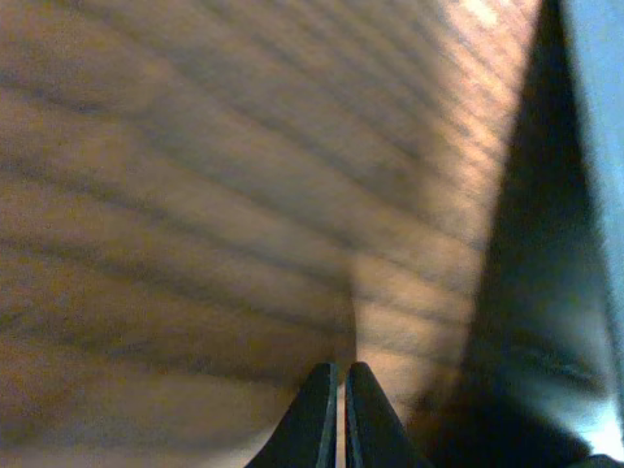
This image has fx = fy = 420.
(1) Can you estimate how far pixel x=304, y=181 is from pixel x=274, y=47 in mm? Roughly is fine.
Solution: 25
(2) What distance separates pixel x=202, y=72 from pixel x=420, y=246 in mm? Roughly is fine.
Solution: 67
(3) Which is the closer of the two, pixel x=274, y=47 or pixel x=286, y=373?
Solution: pixel x=274, y=47
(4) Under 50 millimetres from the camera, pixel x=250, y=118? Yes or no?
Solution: No.
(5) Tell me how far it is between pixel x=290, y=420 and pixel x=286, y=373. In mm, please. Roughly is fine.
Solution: 27
